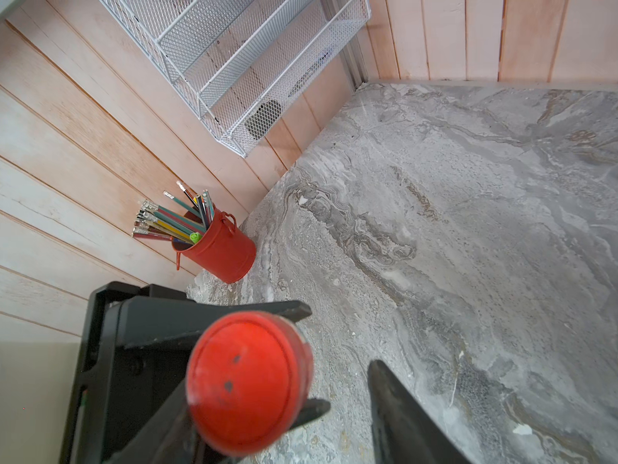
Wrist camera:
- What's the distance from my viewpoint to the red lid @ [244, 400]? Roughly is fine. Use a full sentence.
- The red lid @ [244, 400] lies at roughly 62 millimeters from the camera.
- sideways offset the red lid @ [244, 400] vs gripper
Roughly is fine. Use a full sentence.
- The sideways correction needed to align the end effector with the red lid @ [244, 400] is 12 millimeters to the left.
